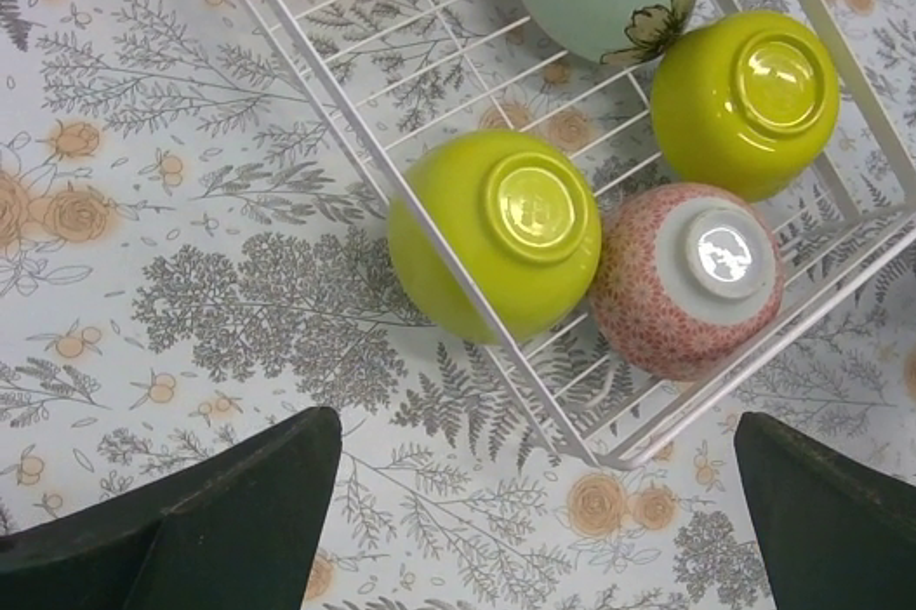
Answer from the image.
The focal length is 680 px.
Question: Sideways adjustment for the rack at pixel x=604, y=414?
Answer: Right by 3.9 centimeters

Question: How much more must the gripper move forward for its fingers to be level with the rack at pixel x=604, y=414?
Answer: 16.0 centimeters

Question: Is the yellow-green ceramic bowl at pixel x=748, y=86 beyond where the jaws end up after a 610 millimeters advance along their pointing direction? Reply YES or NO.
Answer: NO

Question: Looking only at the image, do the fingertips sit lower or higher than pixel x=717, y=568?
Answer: Higher

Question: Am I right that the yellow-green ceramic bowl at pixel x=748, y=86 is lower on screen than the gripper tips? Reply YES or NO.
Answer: NO

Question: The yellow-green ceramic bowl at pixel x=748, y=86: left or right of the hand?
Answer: Right

